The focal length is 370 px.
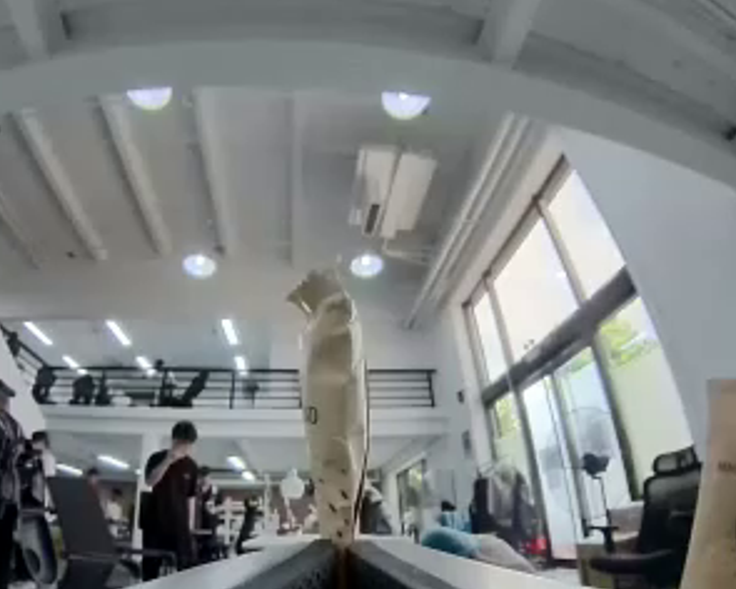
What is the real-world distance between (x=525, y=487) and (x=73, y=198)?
784.1 centimetres

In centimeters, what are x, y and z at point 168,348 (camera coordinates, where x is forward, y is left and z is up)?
(607.1, 352.5, -87.9)

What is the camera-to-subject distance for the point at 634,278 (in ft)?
9.207

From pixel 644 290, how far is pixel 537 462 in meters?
2.651

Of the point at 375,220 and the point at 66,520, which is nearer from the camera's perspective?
the point at 66,520

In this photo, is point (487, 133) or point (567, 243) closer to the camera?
point (567, 243)

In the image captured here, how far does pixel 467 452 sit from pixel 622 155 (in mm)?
4396

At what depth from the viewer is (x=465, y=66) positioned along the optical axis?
4.569 ft

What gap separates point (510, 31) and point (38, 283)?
7.939 meters

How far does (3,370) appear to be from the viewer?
296.2 centimetres

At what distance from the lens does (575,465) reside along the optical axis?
3620mm

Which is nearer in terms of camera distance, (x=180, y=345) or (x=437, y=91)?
(x=437, y=91)

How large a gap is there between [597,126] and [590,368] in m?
2.877

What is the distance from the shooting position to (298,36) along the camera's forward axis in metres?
1.272

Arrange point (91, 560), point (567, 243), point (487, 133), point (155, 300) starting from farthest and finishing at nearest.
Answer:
point (155, 300), point (487, 133), point (567, 243), point (91, 560)

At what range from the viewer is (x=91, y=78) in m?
1.189

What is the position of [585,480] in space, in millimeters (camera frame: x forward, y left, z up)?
(3420, -2340, -1872)

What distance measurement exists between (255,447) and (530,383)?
4390 millimetres

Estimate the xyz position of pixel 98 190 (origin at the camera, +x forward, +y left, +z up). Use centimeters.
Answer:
(521.6, 425.5, 181.6)

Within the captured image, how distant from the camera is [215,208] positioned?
569.7 cm

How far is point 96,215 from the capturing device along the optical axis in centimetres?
554.6

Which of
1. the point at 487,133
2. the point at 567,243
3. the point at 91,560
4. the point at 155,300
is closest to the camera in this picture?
the point at 91,560

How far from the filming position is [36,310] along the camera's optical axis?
537.7 cm
